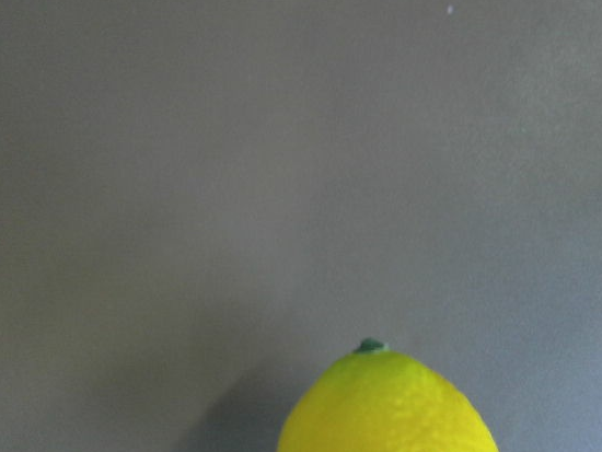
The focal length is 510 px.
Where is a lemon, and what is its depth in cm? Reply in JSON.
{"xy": [382, 430], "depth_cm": 12.5}
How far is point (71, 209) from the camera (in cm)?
16.7
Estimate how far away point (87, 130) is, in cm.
16.7
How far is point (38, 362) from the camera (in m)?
0.166
